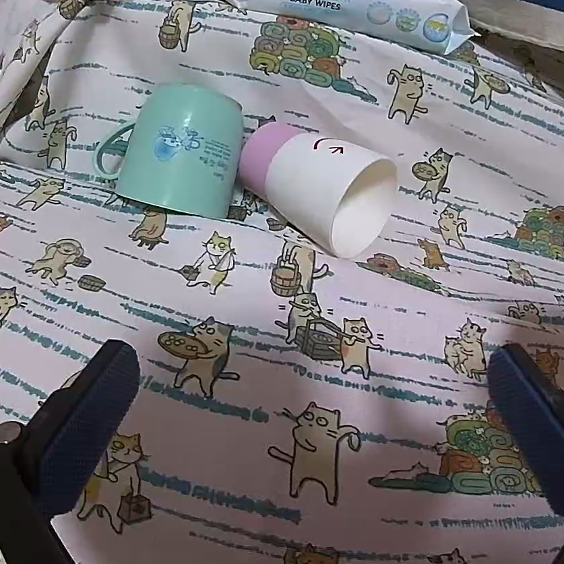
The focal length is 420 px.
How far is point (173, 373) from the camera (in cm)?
18.1
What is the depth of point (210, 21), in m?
0.293
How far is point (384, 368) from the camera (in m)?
0.215
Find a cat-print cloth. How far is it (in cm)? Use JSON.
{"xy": [310, 469], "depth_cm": 15.3}
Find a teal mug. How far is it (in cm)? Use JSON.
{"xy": [182, 152], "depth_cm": 26.7}
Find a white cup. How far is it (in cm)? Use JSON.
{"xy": [336, 189], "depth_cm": 25.7}
